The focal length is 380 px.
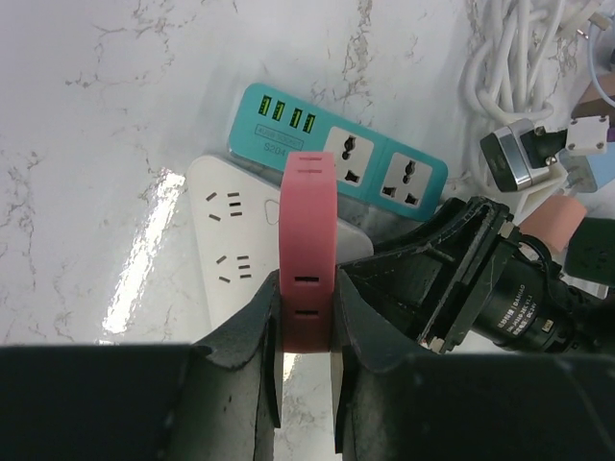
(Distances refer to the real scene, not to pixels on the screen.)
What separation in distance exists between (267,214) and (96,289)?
0.433 feet

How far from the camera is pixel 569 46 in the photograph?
332 mm

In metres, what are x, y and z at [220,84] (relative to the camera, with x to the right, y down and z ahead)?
(-0.065, -0.105, 0.265)

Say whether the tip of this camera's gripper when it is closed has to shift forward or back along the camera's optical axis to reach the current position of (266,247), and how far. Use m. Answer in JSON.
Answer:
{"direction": "forward", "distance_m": 0.105}

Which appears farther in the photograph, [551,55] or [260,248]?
[551,55]

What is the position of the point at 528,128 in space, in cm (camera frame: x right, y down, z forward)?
(13.2, -6.3, 22.8)

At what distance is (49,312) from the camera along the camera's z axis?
0.837 ft

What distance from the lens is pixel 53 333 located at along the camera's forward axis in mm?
257

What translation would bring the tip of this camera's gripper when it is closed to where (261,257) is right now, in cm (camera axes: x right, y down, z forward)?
(-3.3, -0.1, 10.7)

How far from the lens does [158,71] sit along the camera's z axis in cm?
25.5

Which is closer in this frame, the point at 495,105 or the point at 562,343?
the point at 562,343

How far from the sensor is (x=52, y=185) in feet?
0.811

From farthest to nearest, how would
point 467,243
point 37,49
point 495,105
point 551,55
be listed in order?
point 551,55 > point 495,105 > point 37,49 > point 467,243

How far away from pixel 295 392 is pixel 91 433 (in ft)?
0.981

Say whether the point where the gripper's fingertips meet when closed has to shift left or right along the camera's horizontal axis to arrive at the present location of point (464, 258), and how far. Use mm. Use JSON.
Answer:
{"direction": "right", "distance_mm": 86}

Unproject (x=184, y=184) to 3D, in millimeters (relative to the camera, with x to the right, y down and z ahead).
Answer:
(-91, -33, 267)

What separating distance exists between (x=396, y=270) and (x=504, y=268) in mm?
66

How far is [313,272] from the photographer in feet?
0.366

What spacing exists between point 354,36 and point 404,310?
206 millimetres

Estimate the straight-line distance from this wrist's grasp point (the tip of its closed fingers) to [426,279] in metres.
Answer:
0.100

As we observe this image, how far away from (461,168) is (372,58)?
11.8cm

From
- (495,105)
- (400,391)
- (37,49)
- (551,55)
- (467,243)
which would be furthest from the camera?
(551,55)

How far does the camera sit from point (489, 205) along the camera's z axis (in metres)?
0.208

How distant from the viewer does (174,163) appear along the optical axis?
264mm

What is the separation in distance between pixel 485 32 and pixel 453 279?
0.746 ft

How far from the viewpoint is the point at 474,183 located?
0.325 m

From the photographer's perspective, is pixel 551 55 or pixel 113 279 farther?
pixel 551 55
